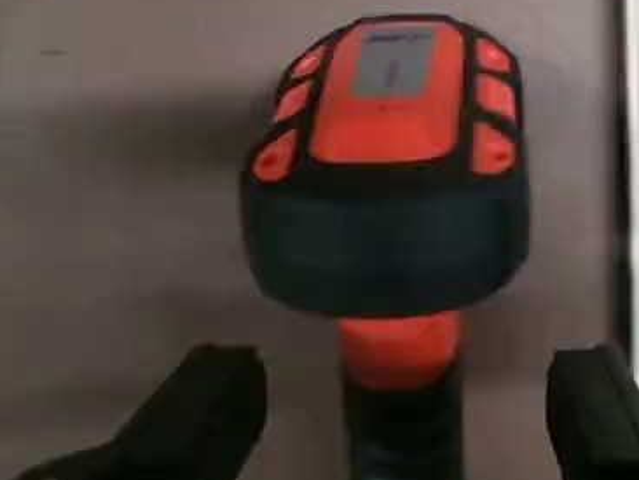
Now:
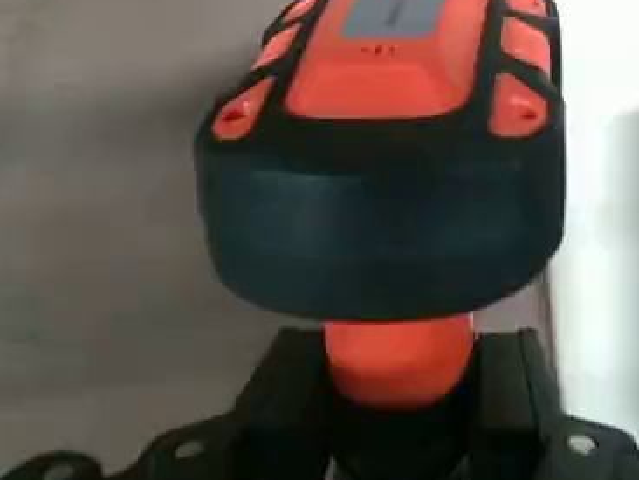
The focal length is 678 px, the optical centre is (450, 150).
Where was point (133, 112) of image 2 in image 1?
[130, 87]
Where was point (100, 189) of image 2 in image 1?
[83, 178]
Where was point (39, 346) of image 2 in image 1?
out of view
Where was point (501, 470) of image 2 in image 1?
on the gripper
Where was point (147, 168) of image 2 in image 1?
[142, 156]
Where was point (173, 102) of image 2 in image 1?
[180, 77]
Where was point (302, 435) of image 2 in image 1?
on the gripper
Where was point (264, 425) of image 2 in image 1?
on the gripper
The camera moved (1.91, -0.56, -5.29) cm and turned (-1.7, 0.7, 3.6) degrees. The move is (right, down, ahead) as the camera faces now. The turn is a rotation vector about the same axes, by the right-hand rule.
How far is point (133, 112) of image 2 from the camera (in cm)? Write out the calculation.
In image 1: (130, 87)
Lens distortion: small
Without the rotation = (130, 87) rotated by (1.7, -0.7, -3.6) degrees = (115, 87)
Disparity in y = 87 − 112 = -25 px
Pixels from centre = 87 − 150 = -63 px
Depth = (focal length × move down − pixels from centre × move ahead) ÷ disparity = (678 × (-0.56) − (-63) × (-5.29)) ÷ (-25) = (-379.68 − 333.27) ÷ (-25) = -712.95 ÷ (-25) = 28.5 cm
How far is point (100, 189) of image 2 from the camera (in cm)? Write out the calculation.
In image 1: (83, 178)
Lens distortion: small
Without the rotation = (83, 178) rotated by (1.7, -0.7, -3.6) degrees = (75, 181)
Disparity in x = 75 − 100 = -25 px
Pixels from centre = 75 − 450 = -375 px
Depth = (focal length × move right − pixels from centre × move ahead) ÷ disparity = (678 × 1.91 − (-375) × (-5.29)) ÷ (-25) = (1294.98 − 1983.75) ÷ (-25) = -688.77 ÷ (-25) = 27.6 cm
